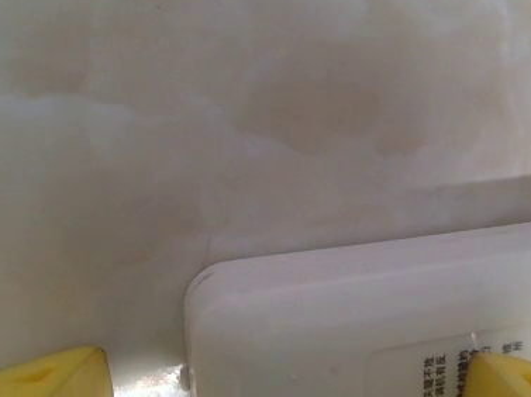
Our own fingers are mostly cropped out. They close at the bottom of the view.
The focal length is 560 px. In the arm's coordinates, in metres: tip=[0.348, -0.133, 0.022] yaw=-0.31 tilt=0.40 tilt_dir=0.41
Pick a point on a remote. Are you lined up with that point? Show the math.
Remote: at (406, 327)
Where the gripper would land: (288, 378)
Offset right in the picture ≈ 0.017 m
Offset up in the picture ≈ 0.012 m
Picture right, in the arm's axes = (cos(yaw), sin(yaw)) = (cos(-0.31), sin(-0.31)) = (0.952, -0.305)
Picture up, in the arm's axes = (-sin(yaw), cos(yaw)) = (0.305, 0.952)
Move = offset right × picture right + offset up × picture up = 0.017 × (0.952, -0.305) + 0.012 × (0.305, 0.952) = (0.020, 0.006) m
Goal = tip + move = (0.348, -0.133) + (0.020, 0.006) = (0.368, -0.127) m
Length of the move = √(0.020² + 0.006²) = 0.021 m
Lined up (within 0.02 m)? 0.021 ≥ 0.02, so no
